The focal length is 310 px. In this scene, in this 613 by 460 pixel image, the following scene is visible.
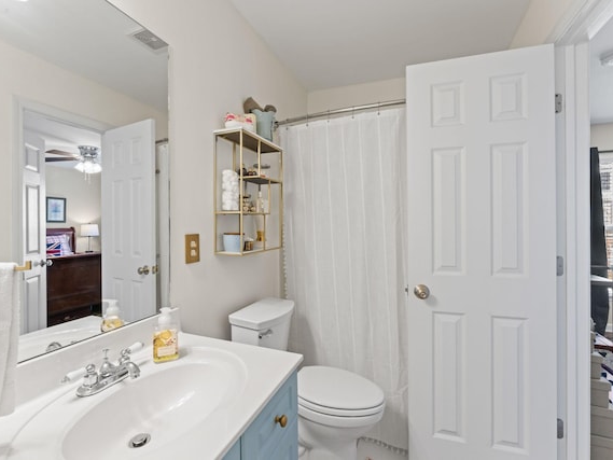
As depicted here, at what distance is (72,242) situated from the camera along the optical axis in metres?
0.86

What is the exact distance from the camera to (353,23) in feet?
5.84

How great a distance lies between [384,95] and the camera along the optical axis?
2500mm

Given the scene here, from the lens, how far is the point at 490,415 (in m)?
1.48

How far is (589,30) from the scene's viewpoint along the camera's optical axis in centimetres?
129

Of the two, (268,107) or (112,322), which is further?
(268,107)

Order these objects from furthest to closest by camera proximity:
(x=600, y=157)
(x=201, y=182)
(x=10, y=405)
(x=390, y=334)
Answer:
(x=600, y=157)
(x=390, y=334)
(x=201, y=182)
(x=10, y=405)

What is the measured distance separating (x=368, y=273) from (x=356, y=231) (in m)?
0.26

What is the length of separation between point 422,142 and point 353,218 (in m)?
0.55

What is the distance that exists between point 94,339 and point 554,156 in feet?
6.31

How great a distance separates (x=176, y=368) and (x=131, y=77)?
1.02 m

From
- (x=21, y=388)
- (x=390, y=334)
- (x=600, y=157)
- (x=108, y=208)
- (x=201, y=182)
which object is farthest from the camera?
(x=600, y=157)

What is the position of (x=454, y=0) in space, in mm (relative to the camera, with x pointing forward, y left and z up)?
(1621, -767, 1196)

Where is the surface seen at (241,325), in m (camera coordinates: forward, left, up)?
(1.46, 0.31, -0.46)

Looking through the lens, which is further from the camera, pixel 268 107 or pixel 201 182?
pixel 268 107

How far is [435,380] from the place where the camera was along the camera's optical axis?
1552 mm

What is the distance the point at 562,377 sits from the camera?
146 cm

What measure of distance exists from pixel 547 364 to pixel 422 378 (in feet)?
1.78

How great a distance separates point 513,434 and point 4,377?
192cm

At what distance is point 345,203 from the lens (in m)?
1.84

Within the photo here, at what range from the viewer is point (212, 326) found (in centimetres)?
144

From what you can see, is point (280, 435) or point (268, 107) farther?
point (268, 107)

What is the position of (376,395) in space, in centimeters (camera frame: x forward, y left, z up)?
(144, -33, -78)
